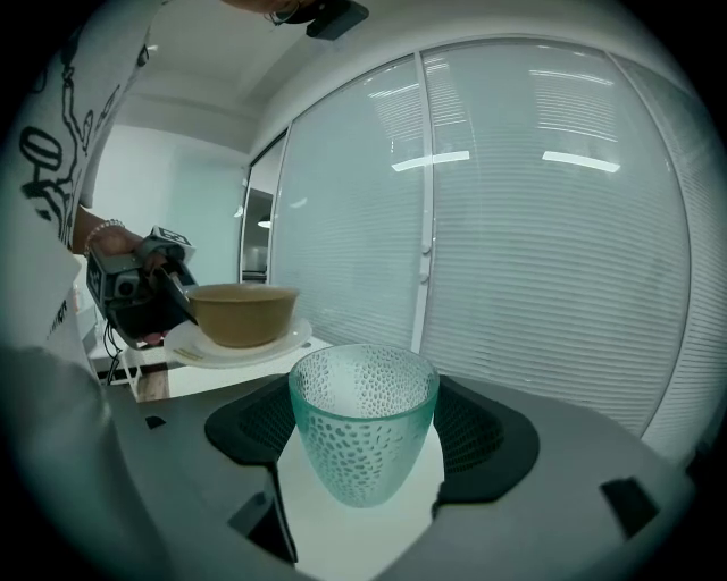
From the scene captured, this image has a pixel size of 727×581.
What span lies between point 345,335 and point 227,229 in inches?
74.57

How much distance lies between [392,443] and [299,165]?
4.679 feet

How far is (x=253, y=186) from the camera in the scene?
177.5 cm

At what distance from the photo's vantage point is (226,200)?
1.528 meters

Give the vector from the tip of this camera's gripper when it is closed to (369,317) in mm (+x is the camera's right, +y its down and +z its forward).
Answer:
(30, 73, 631)

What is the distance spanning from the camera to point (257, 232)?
7.149 ft

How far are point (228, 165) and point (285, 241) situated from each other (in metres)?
1.565

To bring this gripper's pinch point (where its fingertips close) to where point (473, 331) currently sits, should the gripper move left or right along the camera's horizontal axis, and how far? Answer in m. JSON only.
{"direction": "right", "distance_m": 0.364}

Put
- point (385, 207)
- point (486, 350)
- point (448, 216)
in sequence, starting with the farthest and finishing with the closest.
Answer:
point (385, 207) → point (448, 216) → point (486, 350)

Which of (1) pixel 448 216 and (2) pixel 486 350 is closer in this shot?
(2) pixel 486 350

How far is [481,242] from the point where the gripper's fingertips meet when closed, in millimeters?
574

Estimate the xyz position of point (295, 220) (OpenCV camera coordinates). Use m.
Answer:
(-0.446, -0.441, 1.036)

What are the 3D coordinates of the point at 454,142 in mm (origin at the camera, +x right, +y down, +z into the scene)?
(345, -557, 494)

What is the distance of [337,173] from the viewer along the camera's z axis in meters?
0.821

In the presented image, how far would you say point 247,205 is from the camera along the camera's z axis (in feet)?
5.639

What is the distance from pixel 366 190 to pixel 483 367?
0.850m

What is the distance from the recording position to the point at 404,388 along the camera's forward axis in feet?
0.317

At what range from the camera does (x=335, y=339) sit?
0.854 meters

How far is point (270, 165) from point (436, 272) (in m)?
2.142

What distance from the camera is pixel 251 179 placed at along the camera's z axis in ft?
5.559

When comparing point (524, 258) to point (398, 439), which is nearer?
point (398, 439)

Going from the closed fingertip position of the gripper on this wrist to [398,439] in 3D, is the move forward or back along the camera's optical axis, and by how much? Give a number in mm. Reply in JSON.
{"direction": "back", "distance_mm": 45}

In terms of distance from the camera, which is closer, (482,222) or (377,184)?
(482,222)

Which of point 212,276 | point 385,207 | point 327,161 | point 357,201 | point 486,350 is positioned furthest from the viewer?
point 212,276

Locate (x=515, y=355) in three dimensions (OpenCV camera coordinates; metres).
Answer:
(0.477, 0.214, 0.421)

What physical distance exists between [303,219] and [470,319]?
1.011 meters

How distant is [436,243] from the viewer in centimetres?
56.6
